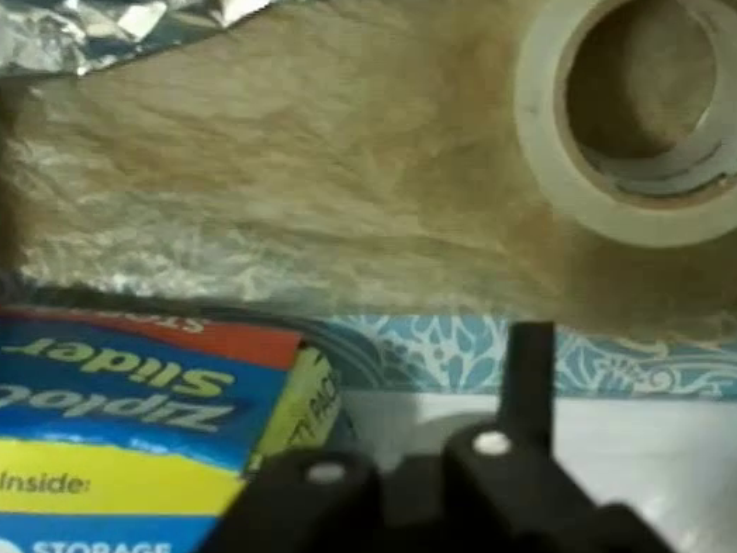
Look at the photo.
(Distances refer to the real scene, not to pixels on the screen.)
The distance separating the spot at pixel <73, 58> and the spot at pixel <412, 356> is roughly 102 millimetres.
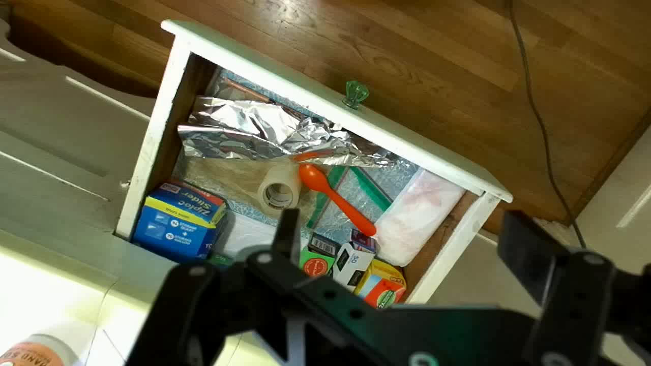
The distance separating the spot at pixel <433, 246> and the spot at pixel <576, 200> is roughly 1004 millimetres.
